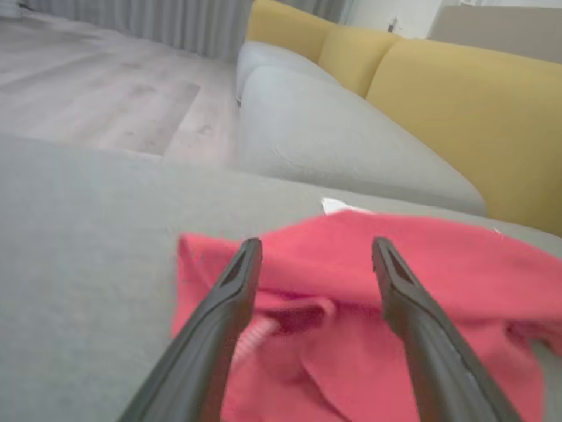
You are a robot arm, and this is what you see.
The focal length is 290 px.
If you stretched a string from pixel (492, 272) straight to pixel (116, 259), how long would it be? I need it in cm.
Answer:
26.0 centimeters
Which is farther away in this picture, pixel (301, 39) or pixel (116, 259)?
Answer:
Pixel (301, 39)
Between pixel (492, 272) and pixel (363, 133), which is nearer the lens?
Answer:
Pixel (492, 272)
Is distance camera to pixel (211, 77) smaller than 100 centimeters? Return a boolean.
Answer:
False
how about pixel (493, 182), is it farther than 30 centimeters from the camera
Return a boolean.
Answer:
True
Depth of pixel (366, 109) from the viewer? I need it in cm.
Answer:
100.8 centimeters
